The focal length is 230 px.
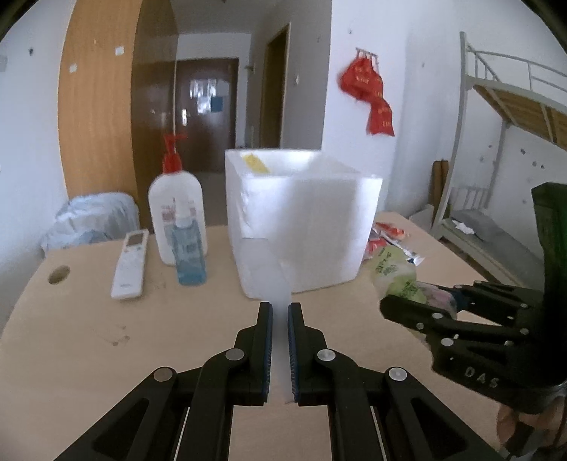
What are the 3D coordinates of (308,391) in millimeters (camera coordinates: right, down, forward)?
(8, 53, 63)

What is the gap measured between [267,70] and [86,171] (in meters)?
2.264

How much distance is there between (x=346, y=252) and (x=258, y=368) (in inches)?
9.86

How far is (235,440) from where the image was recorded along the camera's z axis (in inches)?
5.24

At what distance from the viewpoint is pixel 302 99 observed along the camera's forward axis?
66.40 inches

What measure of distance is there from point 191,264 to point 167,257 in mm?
69

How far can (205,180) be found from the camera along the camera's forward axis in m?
3.331

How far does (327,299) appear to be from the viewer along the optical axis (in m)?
0.304

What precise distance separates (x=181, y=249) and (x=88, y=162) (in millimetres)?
1501

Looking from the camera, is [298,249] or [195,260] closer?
[298,249]

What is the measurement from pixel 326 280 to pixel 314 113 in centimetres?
156.2

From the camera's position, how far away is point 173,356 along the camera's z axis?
8.00 inches

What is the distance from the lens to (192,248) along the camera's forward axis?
11.42 inches

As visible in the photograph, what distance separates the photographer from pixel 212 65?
296.5cm

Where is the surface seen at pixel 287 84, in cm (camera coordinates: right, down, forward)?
(4.6, -139.3, 189.5)

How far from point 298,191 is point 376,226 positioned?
301 millimetres

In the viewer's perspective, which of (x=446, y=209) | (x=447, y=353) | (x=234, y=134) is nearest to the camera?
(x=447, y=353)

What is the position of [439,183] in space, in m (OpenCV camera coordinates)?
(1.625, -0.522, 2.009)

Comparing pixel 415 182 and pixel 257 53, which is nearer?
pixel 415 182

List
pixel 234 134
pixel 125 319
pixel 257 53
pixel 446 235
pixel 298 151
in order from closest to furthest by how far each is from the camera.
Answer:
pixel 125 319 < pixel 298 151 < pixel 446 235 < pixel 257 53 < pixel 234 134

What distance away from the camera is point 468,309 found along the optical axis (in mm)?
127

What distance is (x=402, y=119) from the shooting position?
1626 mm

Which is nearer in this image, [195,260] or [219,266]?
[195,260]
